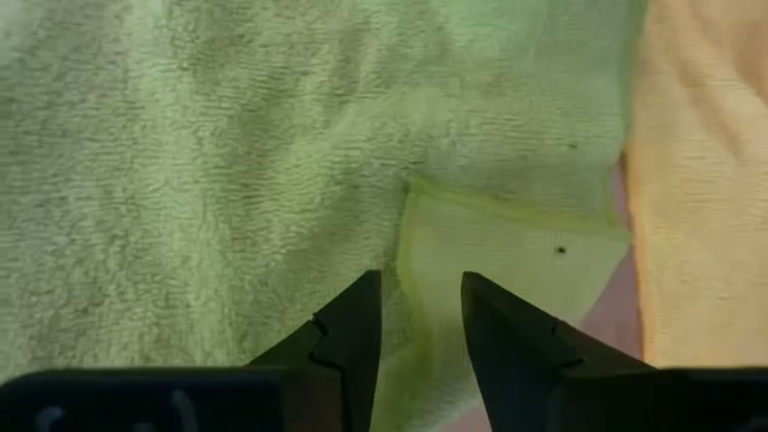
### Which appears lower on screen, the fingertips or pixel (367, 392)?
pixel (367, 392)

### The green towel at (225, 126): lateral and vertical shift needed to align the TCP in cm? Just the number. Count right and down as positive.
-6.4, -4.0

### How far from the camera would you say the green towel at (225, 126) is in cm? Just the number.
12.9

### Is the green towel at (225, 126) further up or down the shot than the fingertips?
up

